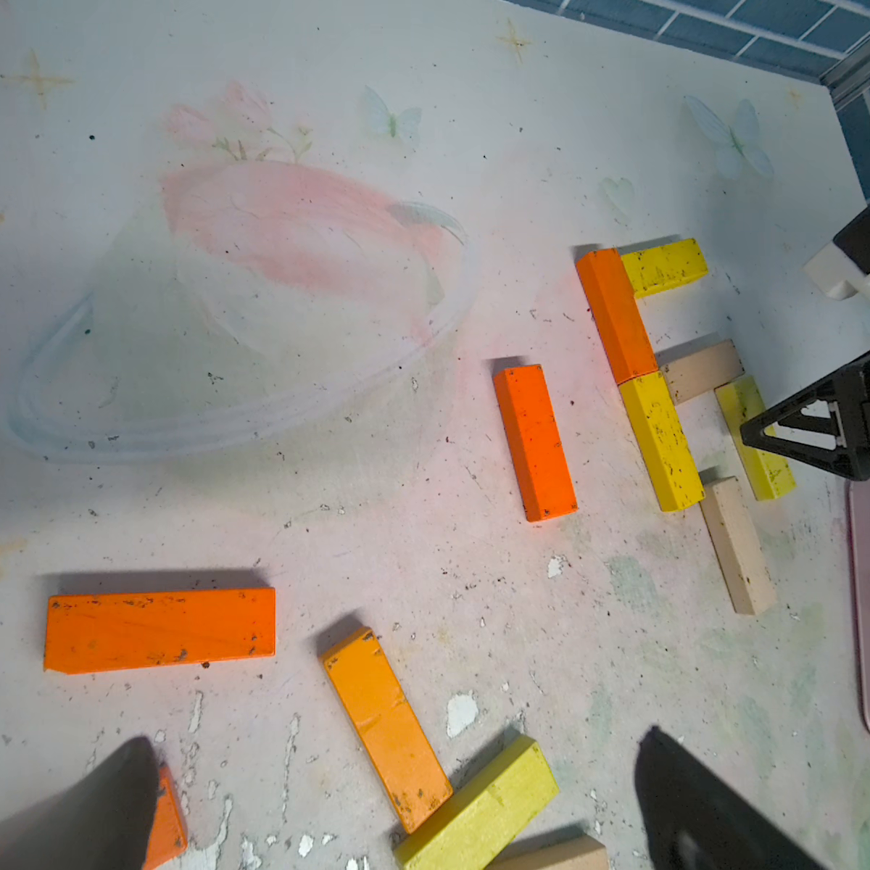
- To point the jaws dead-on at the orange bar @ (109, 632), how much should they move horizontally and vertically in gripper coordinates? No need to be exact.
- 12 cm to the left and 6 cm down
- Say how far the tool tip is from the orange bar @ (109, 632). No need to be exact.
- 16 cm
